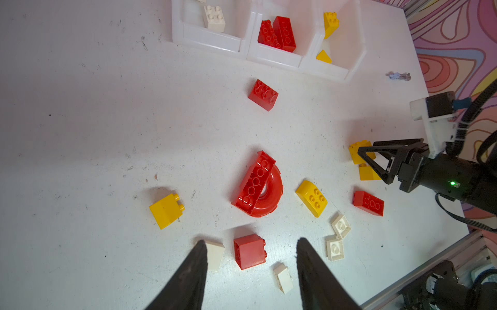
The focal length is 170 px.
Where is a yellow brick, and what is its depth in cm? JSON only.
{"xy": [308, 192], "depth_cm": 31.8}
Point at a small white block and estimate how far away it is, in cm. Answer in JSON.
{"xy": [282, 273], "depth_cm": 28.1}
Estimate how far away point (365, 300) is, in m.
0.344
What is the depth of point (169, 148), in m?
0.265
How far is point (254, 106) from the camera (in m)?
0.328
